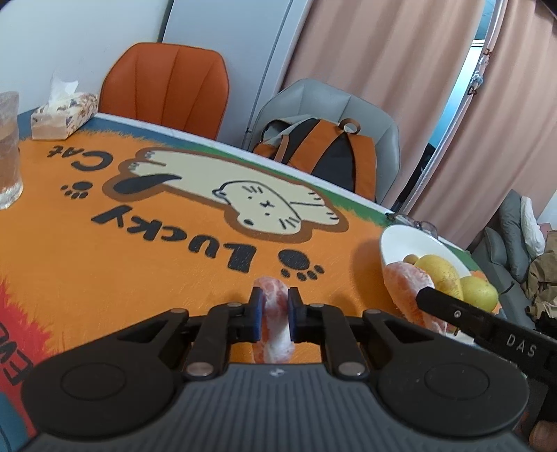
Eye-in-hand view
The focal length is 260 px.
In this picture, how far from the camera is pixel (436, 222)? Roughly 162.0 centimetres
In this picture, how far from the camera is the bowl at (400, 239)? Roughly 34.0 centimetres
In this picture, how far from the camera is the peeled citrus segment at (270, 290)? Roughly 14.0 centimetres
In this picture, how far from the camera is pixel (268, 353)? Roughly 13.3 centimetres
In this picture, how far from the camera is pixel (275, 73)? Roughly 87.1 centimetres
